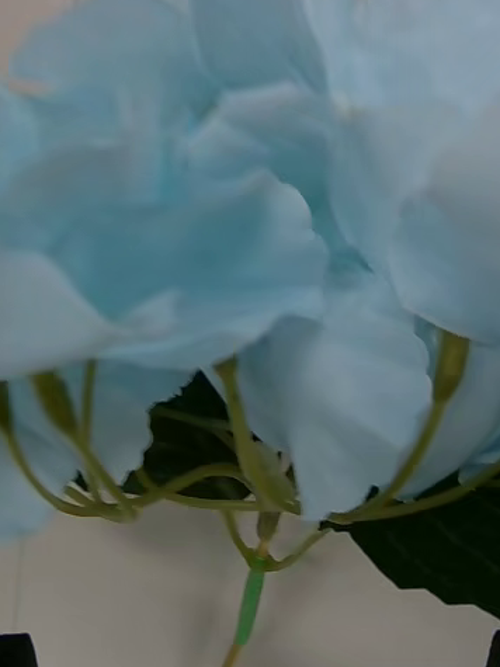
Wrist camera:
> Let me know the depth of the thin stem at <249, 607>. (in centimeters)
about 15.3 cm
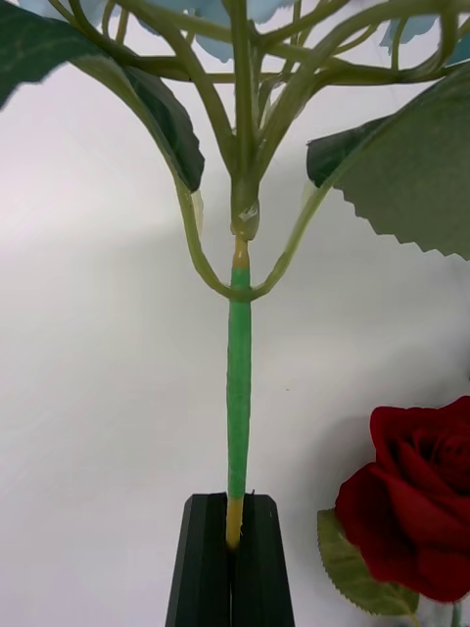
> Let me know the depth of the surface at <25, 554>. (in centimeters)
about 22.0 cm
